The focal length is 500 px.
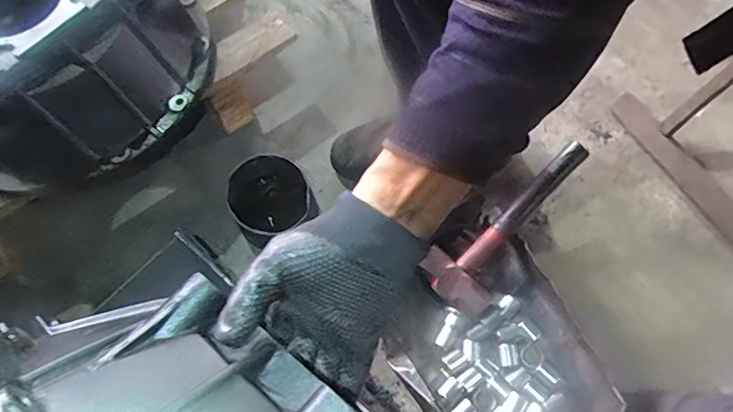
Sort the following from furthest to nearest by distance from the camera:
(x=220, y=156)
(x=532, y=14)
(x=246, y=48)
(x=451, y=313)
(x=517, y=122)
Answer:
(x=220, y=156)
(x=246, y=48)
(x=451, y=313)
(x=517, y=122)
(x=532, y=14)

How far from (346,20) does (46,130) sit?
475mm

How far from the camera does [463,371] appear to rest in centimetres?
59.3

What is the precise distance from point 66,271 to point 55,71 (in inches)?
10.85

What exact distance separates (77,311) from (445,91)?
595 mm

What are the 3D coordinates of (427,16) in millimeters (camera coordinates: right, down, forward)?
(48, -147, 388)

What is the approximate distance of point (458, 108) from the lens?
1.024ft

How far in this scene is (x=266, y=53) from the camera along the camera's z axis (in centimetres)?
68.0

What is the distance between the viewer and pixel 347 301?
0.333m

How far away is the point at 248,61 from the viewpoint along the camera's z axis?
674 mm

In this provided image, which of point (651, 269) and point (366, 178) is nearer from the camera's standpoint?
point (366, 178)

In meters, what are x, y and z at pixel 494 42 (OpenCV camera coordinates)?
(0.077, -0.098, 0.299)

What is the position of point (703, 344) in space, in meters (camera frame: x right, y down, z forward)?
(0.416, 0.171, 0.618)

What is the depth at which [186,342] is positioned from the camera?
0.325 metres

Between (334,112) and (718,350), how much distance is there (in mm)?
603

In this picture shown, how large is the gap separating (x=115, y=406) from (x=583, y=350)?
0.521 meters

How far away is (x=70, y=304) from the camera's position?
662mm

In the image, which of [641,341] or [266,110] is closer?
[641,341]

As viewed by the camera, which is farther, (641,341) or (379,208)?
(641,341)

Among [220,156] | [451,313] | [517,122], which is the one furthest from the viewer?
[220,156]

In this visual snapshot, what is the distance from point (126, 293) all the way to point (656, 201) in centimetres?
69.6

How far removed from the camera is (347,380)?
0.368m

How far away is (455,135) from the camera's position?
31.7 centimetres
